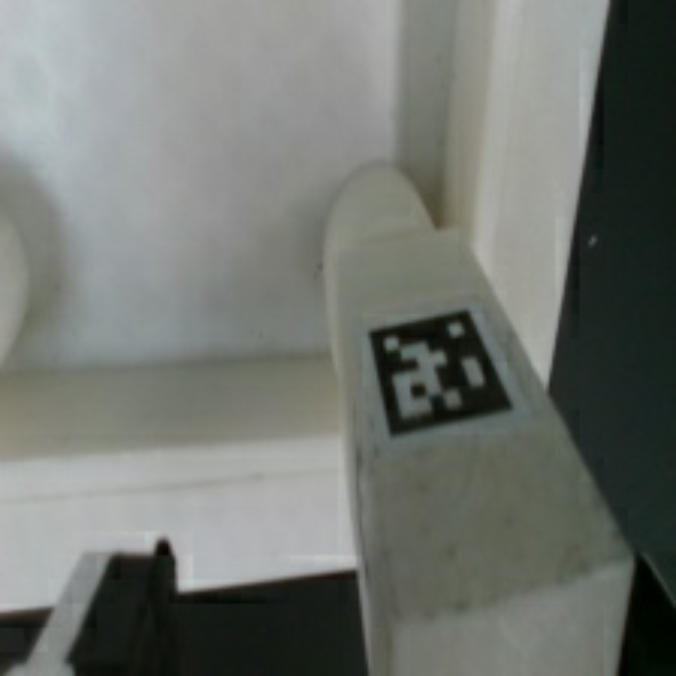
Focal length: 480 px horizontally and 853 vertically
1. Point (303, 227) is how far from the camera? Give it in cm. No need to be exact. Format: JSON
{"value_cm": 14}
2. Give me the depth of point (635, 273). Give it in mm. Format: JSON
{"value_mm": 166}
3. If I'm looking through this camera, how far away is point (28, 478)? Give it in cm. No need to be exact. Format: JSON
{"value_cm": 12}
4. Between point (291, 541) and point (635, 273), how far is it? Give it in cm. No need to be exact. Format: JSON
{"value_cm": 13}
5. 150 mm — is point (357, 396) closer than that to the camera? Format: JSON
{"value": true}
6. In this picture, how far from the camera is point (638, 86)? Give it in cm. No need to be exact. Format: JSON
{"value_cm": 15}
